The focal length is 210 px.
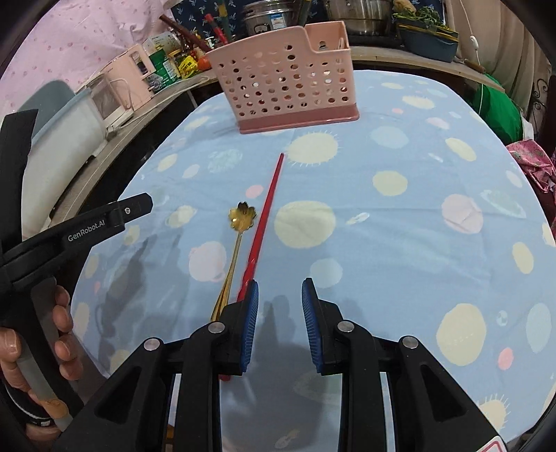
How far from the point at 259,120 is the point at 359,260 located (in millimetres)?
244

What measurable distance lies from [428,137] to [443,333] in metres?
0.230

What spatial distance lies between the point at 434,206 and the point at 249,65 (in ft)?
0.872

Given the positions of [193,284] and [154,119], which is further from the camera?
[154,119]

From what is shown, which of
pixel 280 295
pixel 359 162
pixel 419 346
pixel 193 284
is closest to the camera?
pixel 419 346

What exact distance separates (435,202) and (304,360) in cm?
17.2

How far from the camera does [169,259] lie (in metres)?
0.204

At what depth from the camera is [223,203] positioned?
8.91 inches

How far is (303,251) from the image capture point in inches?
6.70

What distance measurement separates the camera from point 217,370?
0.200 ft

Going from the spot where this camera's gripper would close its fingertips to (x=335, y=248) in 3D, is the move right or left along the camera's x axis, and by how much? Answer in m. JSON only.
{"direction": "right", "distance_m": 0.042}

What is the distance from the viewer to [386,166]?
196 mm

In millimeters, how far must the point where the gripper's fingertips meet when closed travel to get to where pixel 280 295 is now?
27

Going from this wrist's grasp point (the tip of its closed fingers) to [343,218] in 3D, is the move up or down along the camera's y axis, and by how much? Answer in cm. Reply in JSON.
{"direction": "up", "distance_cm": 4.9}

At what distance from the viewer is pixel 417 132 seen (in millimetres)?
214

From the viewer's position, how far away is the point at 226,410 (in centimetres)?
11.2

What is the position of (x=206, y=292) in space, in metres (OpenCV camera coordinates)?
(-0.062, 0.050, 0.172)

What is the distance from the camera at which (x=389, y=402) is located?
3.51 inches

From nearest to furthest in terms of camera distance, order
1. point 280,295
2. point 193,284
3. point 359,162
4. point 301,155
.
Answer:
point 280,295
point 193,284
point 359,162
point 301,155

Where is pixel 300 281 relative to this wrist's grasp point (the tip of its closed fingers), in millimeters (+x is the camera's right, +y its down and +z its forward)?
(14, -1, 28)

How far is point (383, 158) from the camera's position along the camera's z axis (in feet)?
0.667

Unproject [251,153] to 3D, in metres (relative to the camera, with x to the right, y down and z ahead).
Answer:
(-0.037, -0.104, 0.267)

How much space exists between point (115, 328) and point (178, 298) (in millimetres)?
102

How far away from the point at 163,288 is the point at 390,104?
40.2 cm

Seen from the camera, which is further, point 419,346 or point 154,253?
point 154,253

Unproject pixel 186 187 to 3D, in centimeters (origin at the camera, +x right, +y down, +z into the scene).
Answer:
(-12.6, -6.3, 26.7)

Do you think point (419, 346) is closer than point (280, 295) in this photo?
Yes
